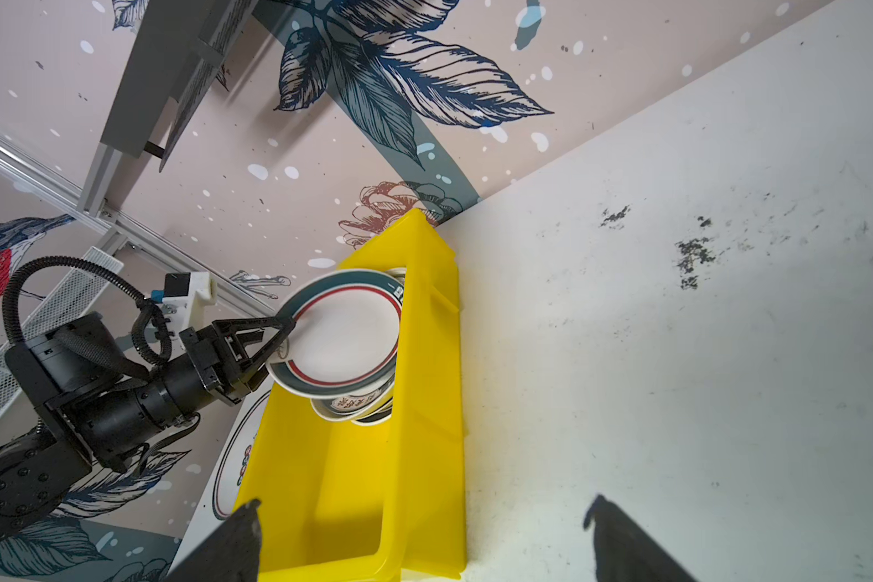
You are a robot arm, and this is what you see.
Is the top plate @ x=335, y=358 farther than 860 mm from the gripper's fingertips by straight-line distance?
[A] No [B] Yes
A
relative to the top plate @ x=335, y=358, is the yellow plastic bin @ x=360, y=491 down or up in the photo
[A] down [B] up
A
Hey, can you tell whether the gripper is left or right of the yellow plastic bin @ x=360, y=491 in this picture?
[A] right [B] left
A
